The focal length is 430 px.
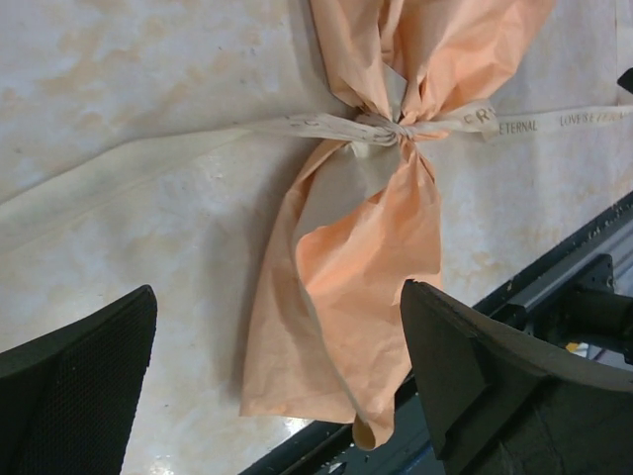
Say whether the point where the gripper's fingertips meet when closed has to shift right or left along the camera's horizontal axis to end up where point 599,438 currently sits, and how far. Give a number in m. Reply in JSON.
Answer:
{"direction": "right", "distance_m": 0.050}

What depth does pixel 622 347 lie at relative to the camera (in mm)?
454

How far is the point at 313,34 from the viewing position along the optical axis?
0.926 ft

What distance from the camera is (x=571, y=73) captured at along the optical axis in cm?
47.2

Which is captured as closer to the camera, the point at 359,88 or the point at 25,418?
the point at 25,418

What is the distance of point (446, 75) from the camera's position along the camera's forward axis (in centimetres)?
28.8

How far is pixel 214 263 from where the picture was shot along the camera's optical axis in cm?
26.3

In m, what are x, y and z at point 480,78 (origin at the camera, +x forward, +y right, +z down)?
(0.304, 0.113, -0.110)

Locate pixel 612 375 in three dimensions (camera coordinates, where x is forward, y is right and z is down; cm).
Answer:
(7.6, 5.0, 2.4)

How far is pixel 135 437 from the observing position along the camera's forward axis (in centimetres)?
24.7

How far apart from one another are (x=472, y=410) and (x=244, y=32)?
0.784 ft

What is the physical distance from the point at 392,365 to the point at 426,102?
166mm

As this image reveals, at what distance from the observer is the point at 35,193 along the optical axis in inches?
7.91

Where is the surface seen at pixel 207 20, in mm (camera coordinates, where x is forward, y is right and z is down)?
(240, -63, -125)

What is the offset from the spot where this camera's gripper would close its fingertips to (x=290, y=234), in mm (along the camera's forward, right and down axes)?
(111, -5, -21)

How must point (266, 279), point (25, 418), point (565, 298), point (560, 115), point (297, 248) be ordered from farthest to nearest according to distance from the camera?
1. point (565, 298)
2. point (560, 115)
3. point (266, 279)
4. point (297, 248)
5. point (25, 418)

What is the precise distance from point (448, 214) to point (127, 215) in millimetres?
272

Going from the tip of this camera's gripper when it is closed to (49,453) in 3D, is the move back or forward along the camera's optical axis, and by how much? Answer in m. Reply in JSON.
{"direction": "back", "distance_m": 0.074}

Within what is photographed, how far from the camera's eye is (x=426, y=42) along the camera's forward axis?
252 millimetres

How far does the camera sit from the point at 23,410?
2.65 inches

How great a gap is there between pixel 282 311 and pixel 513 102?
1.041ft

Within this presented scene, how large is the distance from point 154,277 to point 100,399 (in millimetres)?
152

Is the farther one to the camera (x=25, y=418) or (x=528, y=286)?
(x=528, y=286)

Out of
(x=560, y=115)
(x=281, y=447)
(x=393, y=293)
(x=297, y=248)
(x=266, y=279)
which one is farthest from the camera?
(x=560, y=115)

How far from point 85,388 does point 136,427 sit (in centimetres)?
18.6

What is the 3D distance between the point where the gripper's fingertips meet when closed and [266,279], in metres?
0.111

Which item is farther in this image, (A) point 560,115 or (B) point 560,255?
(B) point 560,255
